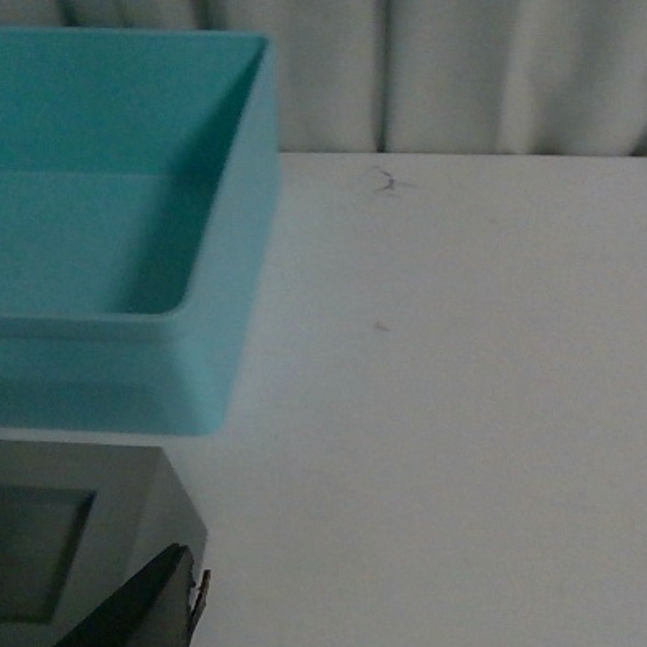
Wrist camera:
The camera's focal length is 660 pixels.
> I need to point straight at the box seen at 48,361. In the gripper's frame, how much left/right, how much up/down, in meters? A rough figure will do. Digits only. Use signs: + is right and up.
(-0.15, -0.06)
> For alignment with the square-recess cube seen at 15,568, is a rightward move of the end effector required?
no
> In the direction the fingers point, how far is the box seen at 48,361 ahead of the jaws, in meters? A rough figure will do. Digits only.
0.18
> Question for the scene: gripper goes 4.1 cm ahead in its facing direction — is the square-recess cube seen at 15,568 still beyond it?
yes
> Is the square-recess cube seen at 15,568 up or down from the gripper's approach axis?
down
